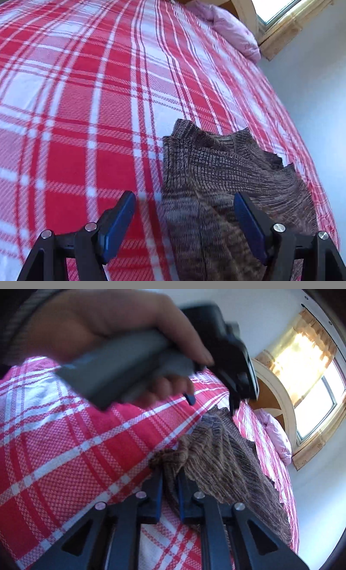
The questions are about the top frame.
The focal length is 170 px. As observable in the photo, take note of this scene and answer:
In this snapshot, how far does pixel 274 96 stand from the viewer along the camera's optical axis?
79.0 cm

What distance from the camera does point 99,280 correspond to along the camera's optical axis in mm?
40

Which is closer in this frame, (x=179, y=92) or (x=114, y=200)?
(x=114, y=200)

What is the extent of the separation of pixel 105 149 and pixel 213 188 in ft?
0.335

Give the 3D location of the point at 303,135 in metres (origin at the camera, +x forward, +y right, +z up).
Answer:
(1.322, 1.310, 0.066)

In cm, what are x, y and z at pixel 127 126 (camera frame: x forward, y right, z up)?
(15.9, -4.4, 1.4)

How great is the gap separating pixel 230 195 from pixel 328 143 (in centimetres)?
165.7

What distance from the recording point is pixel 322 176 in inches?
41.21

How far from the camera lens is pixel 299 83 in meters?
1.454

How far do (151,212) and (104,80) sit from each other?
5.87 inches

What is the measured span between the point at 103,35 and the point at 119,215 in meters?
0.276

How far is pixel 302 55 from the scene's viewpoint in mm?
1407

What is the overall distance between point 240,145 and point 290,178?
18.4cm

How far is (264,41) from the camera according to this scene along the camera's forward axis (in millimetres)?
1286

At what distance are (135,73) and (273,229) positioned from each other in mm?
222

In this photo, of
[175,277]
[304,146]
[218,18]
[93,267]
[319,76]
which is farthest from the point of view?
[319,76]

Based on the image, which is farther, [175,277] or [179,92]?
[179,92]

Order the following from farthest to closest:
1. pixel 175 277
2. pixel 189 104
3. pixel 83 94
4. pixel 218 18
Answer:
pixel 218 18
pixel 189 104
pixel 83 94
pixel 175 277

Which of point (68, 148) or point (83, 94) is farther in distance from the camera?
point (83, 94)

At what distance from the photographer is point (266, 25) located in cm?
123.9

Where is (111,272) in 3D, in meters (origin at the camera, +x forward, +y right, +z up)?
(0.084, -0.044, -0.089)

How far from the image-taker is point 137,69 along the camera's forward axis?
0.714 feet

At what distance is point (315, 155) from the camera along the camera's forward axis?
1.160 m
